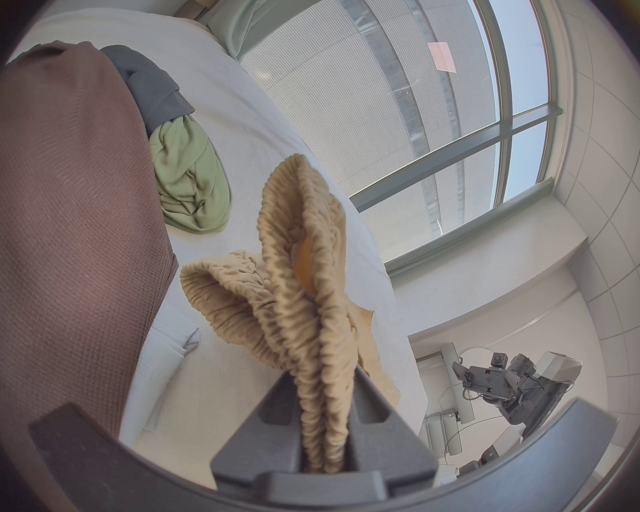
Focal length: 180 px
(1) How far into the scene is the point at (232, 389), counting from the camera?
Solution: 127 mm
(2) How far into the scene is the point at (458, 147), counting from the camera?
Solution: 1125 mm
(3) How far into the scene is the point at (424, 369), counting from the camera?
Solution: 2007 mm
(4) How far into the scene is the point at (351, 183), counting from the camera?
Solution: 1434 mm
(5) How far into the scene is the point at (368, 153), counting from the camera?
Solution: 1236 mm
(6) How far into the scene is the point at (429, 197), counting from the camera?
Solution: 1538 mm
